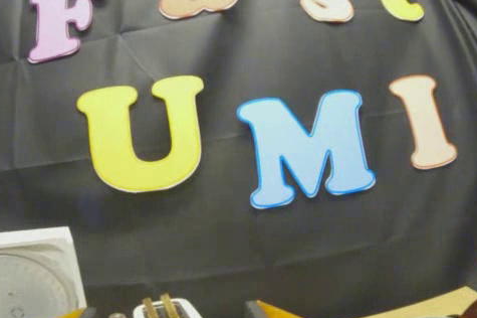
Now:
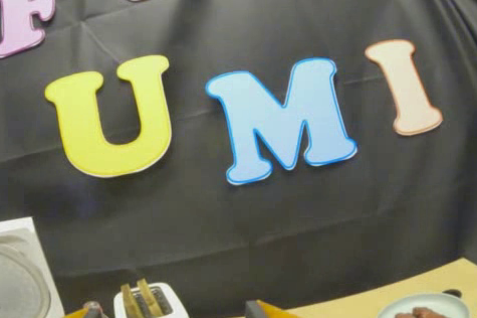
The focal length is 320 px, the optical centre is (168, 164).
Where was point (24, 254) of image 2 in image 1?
[59, 263]
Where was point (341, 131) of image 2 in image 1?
[362, 162]
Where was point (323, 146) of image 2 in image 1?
[344, 176]
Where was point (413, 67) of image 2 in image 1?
[433, 103]
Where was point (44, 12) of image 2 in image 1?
[81, 21]
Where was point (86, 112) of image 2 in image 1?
[118, 126]
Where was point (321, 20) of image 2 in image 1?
[351, 52]
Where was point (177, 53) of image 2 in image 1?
[211, 75]
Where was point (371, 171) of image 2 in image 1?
[386, 202]
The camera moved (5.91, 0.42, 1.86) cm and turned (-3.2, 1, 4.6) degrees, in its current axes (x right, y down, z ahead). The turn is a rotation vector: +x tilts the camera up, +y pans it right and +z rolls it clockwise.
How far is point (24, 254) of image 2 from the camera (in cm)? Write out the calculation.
Same point in image 1: (59, 263)
Lens distortion: too large to triangulate
Estimated depth ≈ 46.1 cm
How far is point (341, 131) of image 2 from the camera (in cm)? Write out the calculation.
Same point in image 1: (362, 162)
Lens distortion: too large to triangulate
Estimated depth ≈ 76.2 cm
